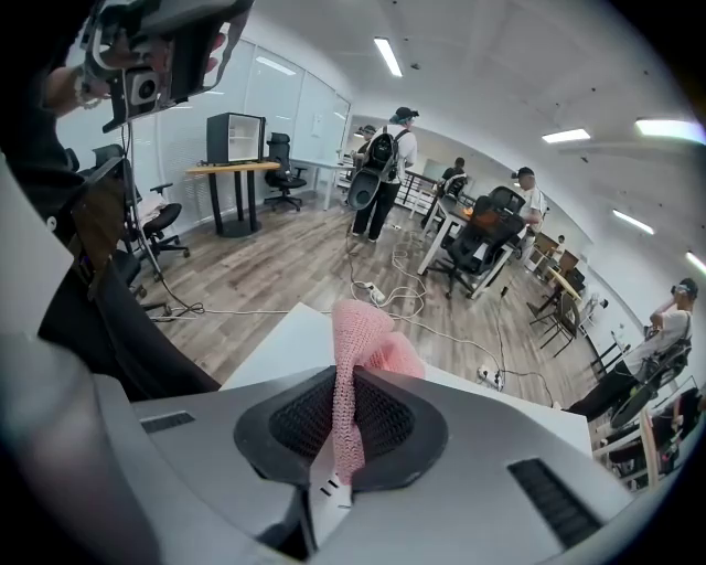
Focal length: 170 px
is point column 466, row 368 closer than 1.6 metres to the camera
A. No
B. Yes
-> B. Yes
Am I right that point column 270, row 177 is closer to the camera than point column 399, row 212, or not?
A. Yes
B. No
-> A. Yes
which is deeper point column 478, row 247 or point column 438, row 360
A. point column 478, row 247
B. point column 438, row 360
-> A. point column 478, row 247
How far back from the lens is point column 418, row 337?
A. 1.18 metres
B. 2.19 metres
C. 4.06 metres
-> A. 1.18 metres
